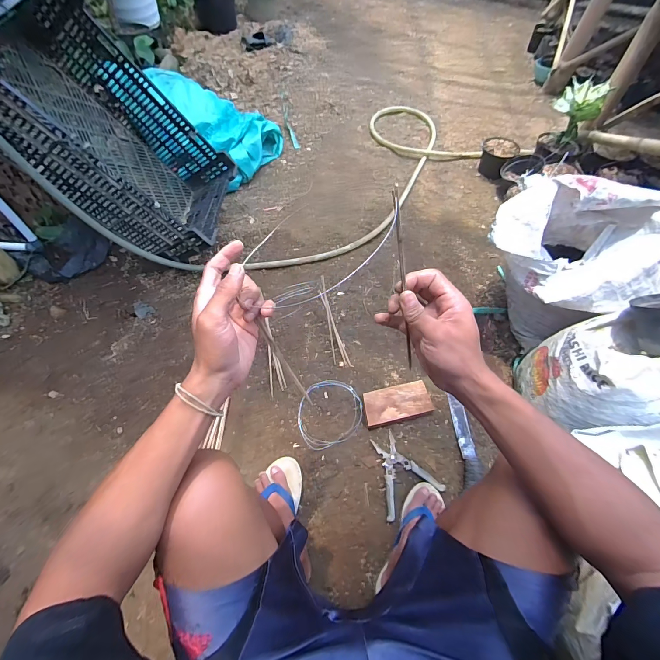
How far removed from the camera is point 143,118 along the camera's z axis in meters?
1.067

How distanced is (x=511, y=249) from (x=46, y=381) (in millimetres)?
1216

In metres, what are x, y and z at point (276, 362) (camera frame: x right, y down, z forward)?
(-0.149, 0.092, 0.927)

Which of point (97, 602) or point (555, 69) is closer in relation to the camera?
point (97, 602)

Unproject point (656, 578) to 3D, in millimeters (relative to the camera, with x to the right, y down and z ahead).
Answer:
(287, 218, 289)

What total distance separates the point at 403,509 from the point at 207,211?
1.050 meters

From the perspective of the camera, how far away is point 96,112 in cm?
101.9

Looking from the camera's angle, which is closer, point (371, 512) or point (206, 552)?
point (206, 552)

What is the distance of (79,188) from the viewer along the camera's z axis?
0.862 metres

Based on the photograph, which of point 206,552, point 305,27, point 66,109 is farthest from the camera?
point 305,27

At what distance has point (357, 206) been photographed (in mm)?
1300

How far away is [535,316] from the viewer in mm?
918

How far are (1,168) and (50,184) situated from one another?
17.1 centimetres

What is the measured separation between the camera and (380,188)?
1.339 meters

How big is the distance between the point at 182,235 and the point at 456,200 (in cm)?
104.2

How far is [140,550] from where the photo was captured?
31.0 centimetres

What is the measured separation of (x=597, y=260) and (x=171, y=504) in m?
1.042

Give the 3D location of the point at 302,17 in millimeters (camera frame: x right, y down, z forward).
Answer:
(-178, -2033, 2146)

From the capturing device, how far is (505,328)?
1.015 m

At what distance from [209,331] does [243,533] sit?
0.232 meters

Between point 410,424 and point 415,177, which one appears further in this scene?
point 415,177

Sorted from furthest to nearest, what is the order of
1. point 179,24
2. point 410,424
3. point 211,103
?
point 179,24, point 211,103, point 410,424

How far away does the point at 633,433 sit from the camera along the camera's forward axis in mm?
636
